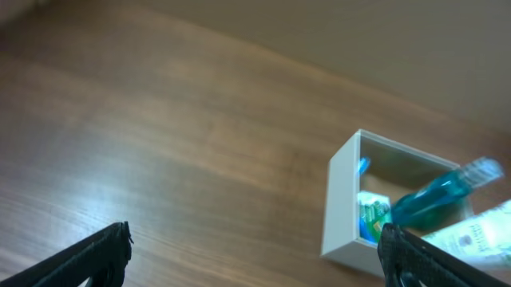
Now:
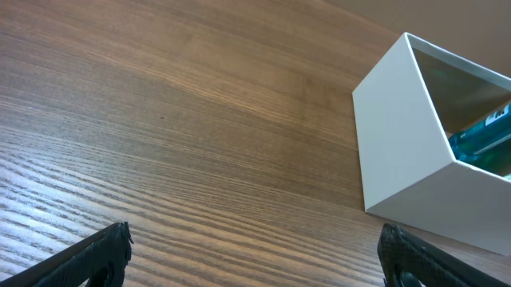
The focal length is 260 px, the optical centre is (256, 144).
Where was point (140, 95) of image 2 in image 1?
[180, 176]
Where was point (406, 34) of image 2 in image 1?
[359, 131]
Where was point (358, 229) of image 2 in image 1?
[314, 269]
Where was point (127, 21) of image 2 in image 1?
[172, 119]
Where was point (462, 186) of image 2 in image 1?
[368, 251]
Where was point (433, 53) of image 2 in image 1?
[381, 143]
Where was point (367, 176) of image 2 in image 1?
[326, 232]
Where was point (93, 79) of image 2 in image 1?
[153, 167]
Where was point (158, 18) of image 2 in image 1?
[192, 112]
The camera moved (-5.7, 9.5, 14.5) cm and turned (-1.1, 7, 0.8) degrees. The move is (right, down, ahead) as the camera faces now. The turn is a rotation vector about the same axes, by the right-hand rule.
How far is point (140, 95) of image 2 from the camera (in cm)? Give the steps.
Same point in image 1: (180, 176)
Lens distortion: small
Without the rotation = (180, 176) rotated by (1.1, -7, -0.8) degrees = (145, 174)
Parallax in y = 174 - 95 = 79 px
Pixels from centre = 174 - 144 = 30 px
Depth = (focal length · move down - pixels from centre · move ahead) / parallax = (260 · 9.5 - 30 · 14.5) / 79 = (2470 - 435) / 79 = 2035 / 79 = 25.8 cm
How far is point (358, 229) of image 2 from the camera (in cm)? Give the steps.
Same point in image 1: (314, 269)
Lens distortion: small
Without the rotation = (314, 269) rotated by (1.1, -7, -0.8) degrees = (283, 260)
Parallax in x = 283 - 358 = -75 px
Pixels from centre = 283 - 256 = 27 px
Depth = (focal length · move right - pixels from centre · move ahead) / parallax = (260 · (-5.7) - 27 · 14.5) / (-75) = (-1482 - 391.5) / (-75) = -1873.5 / (-75) = 25.0 cm
